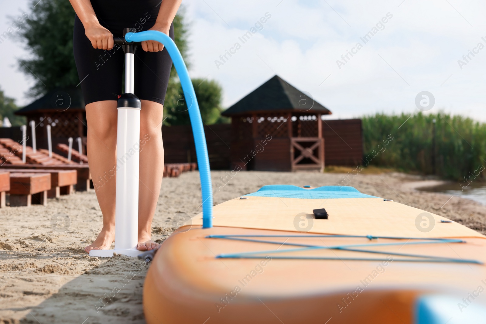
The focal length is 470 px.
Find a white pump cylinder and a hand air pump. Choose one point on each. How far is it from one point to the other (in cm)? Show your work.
White pump cylinder: at (126, 171), depth ≈ 186.5 cm
Hand air pump: at (132, 146), depth ≈ 188.5 cm
Difference in the image plane ≈ 9.8 cm
Depth difference = 188.5 - 186.5 = 2.0 cm
Distance = √(difference in the image plane² + depth difference²) = √(9.8² + 2.0²) = 10.0 cm
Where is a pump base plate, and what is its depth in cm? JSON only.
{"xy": [115, 251], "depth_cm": 191.4}
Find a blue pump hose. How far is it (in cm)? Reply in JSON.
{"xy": [192, 115], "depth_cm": 167.1}
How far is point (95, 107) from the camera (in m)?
2.017
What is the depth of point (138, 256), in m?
1.913
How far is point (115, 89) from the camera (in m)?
2.048
